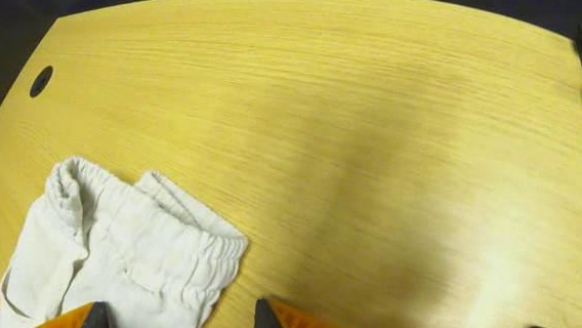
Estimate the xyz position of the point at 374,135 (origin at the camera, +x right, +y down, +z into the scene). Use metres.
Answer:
(0.040, -0.015, 0.152)

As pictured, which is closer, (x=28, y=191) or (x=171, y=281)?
(x=171, y=281)

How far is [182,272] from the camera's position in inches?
5.42

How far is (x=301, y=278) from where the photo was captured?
0.136 m

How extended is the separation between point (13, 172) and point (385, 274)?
345 millimetres

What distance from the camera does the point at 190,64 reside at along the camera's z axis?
216 mm

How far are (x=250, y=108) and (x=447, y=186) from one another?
4.46 inches

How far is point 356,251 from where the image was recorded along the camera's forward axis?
0.440 ft

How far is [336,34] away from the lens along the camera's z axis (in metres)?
0.184

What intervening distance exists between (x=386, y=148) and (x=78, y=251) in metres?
0.173

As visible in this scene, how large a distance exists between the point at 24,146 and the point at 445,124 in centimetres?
36.8

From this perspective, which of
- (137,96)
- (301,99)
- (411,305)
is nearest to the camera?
(411,305)

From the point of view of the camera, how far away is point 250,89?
18.7 cm

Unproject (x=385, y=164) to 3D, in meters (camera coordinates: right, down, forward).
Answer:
(0.044, 0.000, 0.146)

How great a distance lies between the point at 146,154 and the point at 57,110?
162 mm

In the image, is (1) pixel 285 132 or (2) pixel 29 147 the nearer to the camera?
(1) pixel 285 132

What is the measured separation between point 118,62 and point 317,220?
23.6 centimetres

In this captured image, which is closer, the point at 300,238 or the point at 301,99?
the point at 300,238

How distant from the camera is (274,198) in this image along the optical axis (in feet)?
0.506

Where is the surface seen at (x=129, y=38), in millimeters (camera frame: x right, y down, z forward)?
(-144, -140, 266)

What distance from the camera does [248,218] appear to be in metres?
0.153

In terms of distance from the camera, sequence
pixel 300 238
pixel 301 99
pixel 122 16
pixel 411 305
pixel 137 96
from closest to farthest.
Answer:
1. pixel 411 305
2. pixel 300 238
3. pixel 301 99
4. pixel 137 96
5. pixel 122 16

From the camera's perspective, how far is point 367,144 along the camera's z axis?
152mm
